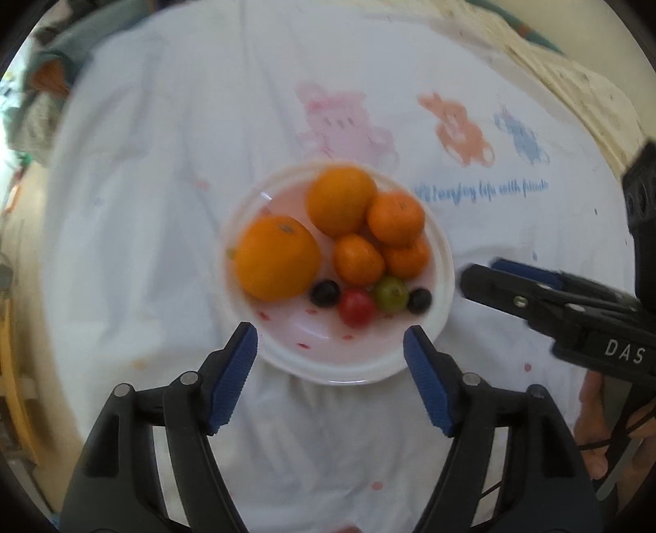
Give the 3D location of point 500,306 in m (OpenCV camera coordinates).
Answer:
(0.082, 0.021, 0.101)

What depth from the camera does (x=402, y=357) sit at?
0.175m

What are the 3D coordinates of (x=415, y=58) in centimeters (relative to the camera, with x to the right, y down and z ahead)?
(15.7, -37.7, 33.2)

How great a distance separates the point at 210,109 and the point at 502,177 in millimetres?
384

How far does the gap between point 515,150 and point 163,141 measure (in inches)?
19.25

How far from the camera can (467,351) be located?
20.0 centimetres

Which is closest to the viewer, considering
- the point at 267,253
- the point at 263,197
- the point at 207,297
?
the point at 267,253

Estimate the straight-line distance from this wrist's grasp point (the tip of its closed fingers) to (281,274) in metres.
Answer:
0.052

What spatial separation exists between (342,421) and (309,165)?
0.740 feet

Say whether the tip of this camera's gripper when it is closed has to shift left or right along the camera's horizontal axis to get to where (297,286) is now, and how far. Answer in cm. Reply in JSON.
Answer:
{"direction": "left", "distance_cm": 2.2}

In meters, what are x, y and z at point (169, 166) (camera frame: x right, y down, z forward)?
(-0.162, -0.098, 0.205)

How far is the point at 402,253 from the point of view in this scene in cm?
19.5

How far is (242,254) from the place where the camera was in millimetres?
160

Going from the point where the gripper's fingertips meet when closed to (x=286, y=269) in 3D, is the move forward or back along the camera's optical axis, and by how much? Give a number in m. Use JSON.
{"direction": "forward", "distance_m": 0.032}

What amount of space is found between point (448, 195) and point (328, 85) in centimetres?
21.3

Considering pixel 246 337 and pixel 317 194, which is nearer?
pixel 246 337

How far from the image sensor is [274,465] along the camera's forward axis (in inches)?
5.70

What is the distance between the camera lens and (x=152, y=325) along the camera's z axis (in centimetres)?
15.5

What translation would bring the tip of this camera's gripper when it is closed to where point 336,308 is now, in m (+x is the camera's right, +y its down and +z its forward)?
(0.006, 0.002, 0.074)

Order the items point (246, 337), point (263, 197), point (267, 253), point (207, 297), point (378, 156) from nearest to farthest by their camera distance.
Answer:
point (246, 337) → point (267, 253) → point (207, 297) → point (263, 197) → point (378, 156)

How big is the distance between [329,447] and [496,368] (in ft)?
0.573

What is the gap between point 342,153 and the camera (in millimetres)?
253

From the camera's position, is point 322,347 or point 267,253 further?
point 322,347

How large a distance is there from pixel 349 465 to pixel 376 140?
12.83 inches

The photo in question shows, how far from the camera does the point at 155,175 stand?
200 millimetres

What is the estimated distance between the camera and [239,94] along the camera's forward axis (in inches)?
9.72
